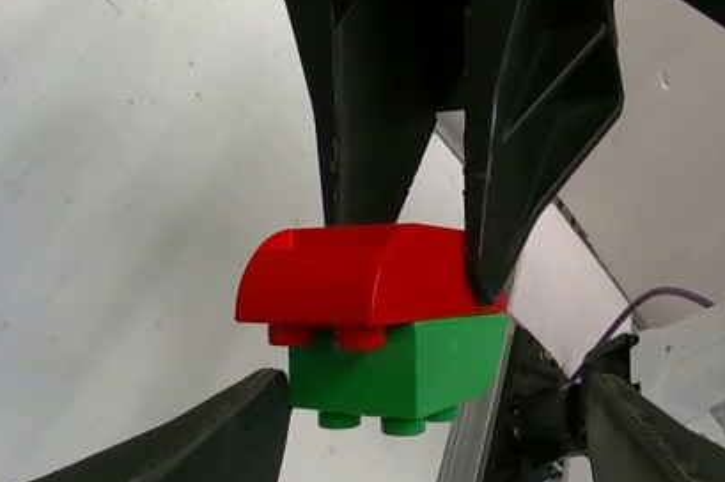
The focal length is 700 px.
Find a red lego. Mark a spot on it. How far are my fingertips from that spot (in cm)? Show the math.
Where the fingertips would meet: at (432, 388), depth ≈ 14.9 cm
Red lego: at (358, 280), depth ≈ 12.2 cm
Forward = object depth - fingertip depth = 12.2 - 14.9 = -2.7 cm
Right of the fingertips ≈ -1.2 cm
Down from the fingertips ≈ -2.2 cm
Straight-line distance = √(forward² + right² + down²) = √((-2.7)² + (-1.2)² + (-2.2)²) = 3.7 cm
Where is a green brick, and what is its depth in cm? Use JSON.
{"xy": [433, 365], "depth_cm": 13.7}
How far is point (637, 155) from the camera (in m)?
0.756
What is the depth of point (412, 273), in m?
0.133
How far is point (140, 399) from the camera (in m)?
0.366
